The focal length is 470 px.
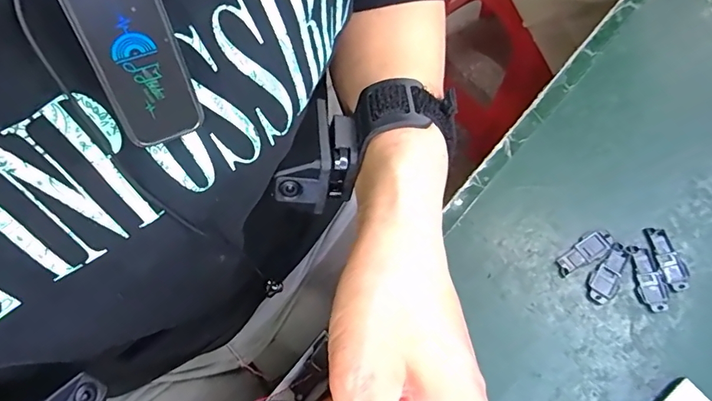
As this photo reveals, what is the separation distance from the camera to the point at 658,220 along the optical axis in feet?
0.982

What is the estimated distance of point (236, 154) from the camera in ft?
0.658

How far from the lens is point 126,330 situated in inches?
9.12

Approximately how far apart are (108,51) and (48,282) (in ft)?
0.319

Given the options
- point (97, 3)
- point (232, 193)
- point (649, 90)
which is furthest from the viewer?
point (649, 90)

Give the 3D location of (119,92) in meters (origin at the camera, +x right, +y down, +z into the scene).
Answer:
(-0.078, -0.035, 0.155)

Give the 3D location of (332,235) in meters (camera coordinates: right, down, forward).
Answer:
(-0.020, 0.031, 0.415)

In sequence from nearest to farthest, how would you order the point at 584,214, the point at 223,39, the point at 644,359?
1. the point at 223,39
2. the point at 644,359
3. the point at 584,214

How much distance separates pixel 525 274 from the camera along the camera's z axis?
11.49 inches

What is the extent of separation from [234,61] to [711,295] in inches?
11.77

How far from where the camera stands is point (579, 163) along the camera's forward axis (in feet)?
1.036

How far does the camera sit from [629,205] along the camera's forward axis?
304 mm

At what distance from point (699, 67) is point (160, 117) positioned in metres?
0.364

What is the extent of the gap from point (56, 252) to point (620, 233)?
304 millimetres

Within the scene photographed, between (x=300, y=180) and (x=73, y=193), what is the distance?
96 millimetres

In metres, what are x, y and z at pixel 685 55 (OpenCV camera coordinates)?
(0.239, -0.106, 0.342)

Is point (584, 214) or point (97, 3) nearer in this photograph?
point (97, 3)

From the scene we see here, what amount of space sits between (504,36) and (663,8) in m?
0.410

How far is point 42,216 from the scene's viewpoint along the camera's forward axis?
0.172 metres

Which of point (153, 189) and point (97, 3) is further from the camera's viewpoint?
point (153, 189)

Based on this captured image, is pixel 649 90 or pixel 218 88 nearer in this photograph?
pixel 218 88

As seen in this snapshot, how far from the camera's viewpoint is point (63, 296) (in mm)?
192

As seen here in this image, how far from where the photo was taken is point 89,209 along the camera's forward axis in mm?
182
